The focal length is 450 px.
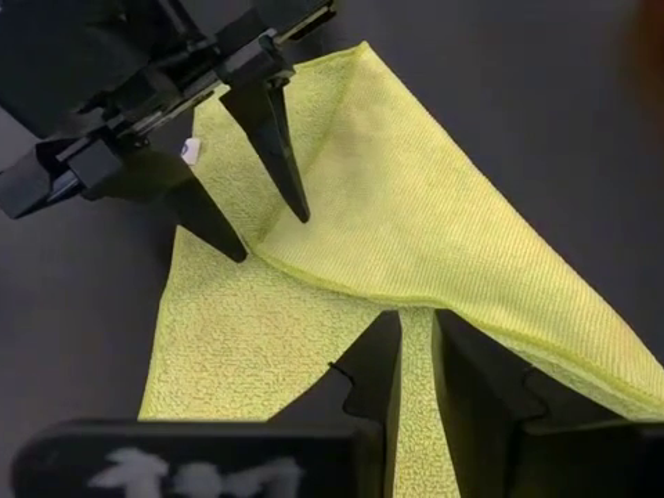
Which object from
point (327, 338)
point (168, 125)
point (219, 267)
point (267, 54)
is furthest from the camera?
point (168, 125)

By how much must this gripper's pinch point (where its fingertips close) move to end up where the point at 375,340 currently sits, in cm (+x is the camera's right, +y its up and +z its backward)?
(-1.2, 0.2, 2.3)

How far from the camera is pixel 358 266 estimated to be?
0.790 ft

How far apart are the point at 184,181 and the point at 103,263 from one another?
0.300 feet

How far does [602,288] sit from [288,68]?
0.183 m

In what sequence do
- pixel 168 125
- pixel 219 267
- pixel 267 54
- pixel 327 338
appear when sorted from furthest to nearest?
1. pixel 168 125
2. pixel 219 267
3. pixel 327 338
4. pixel 267 54

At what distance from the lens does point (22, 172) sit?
0.213 metres

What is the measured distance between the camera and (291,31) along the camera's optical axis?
19.9 cm

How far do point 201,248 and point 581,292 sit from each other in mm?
211

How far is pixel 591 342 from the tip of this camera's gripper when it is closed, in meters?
0.133

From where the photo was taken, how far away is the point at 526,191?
23.6 centimetres

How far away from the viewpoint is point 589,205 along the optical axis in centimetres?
22.4

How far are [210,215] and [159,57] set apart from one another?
0.270 feet

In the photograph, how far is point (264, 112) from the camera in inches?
8.48

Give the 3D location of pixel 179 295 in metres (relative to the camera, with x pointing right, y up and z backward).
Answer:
(-0.088, -0.027, -0.267)

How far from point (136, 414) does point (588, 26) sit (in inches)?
13.83

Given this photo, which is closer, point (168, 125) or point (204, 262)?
point (204, 262)

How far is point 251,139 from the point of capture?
0.221 metres

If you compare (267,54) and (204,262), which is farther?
(204,262)

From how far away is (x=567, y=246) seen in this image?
0.218 meters

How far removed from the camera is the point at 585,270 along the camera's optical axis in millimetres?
211

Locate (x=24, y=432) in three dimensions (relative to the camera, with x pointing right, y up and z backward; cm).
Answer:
(-16.7, -10.0, -25.7)

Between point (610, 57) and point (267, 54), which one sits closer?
point (267, 54)

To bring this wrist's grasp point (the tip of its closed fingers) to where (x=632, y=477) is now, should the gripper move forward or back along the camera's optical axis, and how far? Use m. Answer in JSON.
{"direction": "back", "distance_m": 0.073}

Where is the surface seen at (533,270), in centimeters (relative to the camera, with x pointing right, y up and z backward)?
(10.0, -1.1, -21.4)

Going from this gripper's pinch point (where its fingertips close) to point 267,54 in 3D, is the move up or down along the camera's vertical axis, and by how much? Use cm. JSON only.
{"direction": "up", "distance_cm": 10.3}

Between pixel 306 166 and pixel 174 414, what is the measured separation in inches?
6.15
